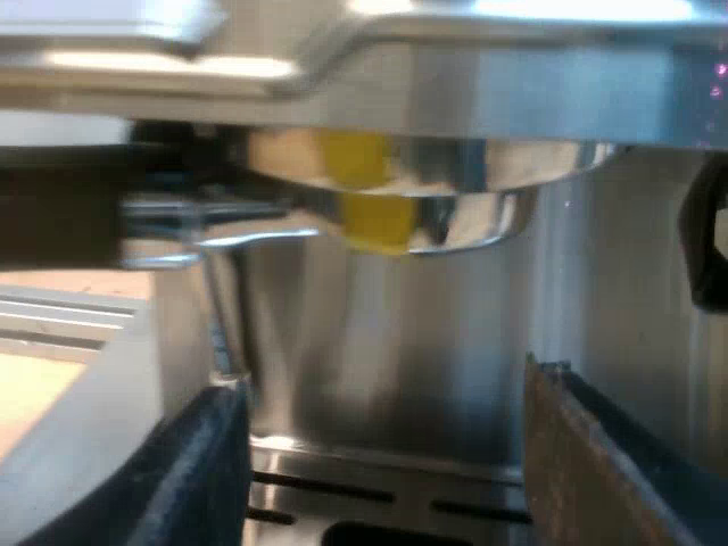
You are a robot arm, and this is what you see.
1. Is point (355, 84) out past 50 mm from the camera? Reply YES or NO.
YES
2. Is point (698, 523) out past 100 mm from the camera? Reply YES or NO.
NO
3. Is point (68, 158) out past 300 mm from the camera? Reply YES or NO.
NO
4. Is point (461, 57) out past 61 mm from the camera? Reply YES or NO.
YES
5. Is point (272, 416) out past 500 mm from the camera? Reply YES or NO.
NO
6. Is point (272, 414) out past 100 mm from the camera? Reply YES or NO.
YES
